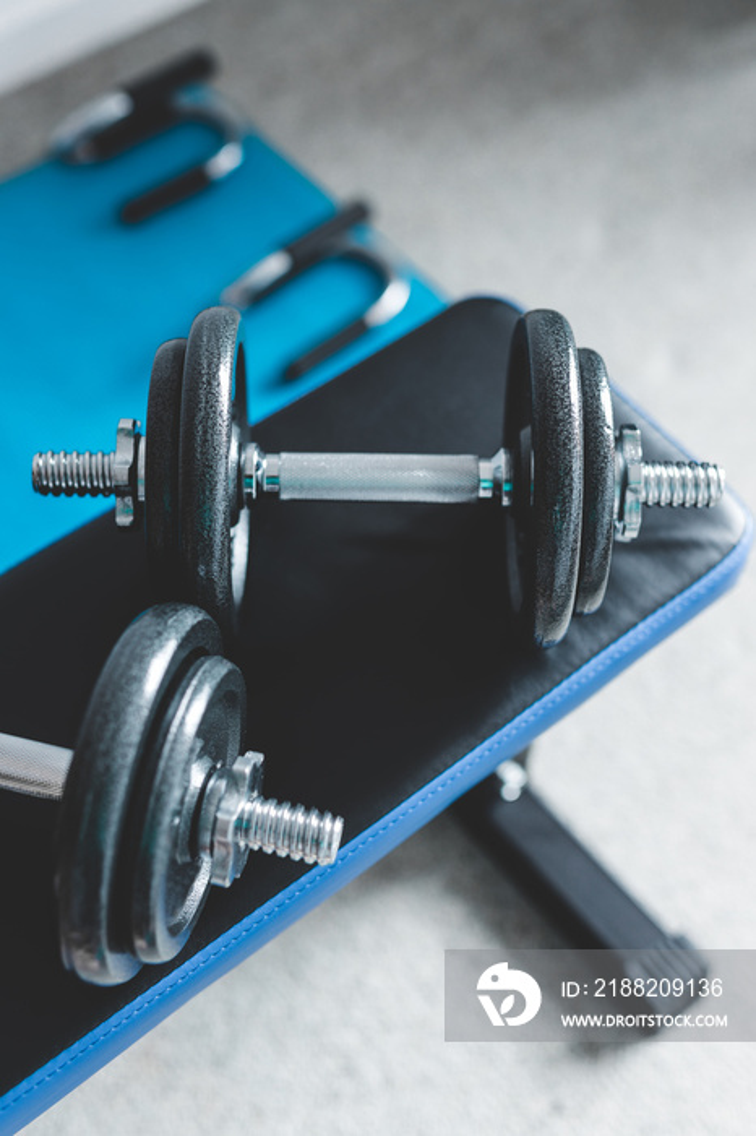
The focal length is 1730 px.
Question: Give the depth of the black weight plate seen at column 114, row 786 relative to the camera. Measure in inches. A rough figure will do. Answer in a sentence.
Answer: The z-distance from the camera to the black weight plate seen at column 114, row 786 is 29 inches.

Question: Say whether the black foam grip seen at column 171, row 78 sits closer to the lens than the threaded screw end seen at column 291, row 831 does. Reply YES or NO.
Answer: NO.

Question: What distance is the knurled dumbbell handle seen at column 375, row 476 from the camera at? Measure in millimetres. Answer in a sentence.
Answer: The distance from the camera to the knurled dumbbell handle seen at column 375, row 476 is 908 millimetres.

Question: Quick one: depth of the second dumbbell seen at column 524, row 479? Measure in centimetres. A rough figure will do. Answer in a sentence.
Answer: From the viewpoint of this photo, the second dumbbell seen at column 524, row 479 is 90 centimetres away.

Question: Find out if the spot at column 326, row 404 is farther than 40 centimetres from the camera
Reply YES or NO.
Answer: YES.

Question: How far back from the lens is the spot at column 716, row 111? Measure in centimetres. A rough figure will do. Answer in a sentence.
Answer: From the viewpoint of this photo, the spot at column 716, row 111 is 158 centimetres away.

